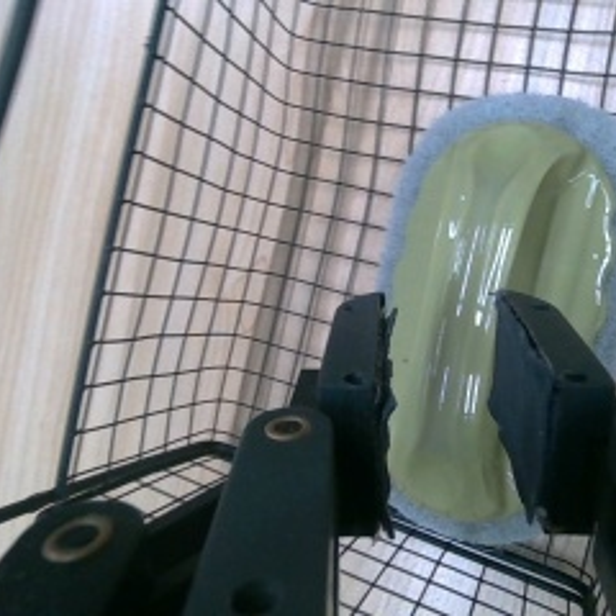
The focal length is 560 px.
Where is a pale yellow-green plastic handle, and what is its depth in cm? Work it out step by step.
Location: (506, 229)
Edge pixels: (439, 515), (545, 126)
Size in the image = sqrt((545 - 439)**2 + (515 - 126)**2) = 403 px
Actual size ~ 11.4 cm
Distance = focal length * actual size / size in the image = 560 * 11.4 / 403 = 15.8 cm
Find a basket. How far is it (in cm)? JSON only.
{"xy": [296, 88], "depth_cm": 21.9}
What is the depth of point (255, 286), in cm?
22.2
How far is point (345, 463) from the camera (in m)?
0.076
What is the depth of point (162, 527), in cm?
6.2
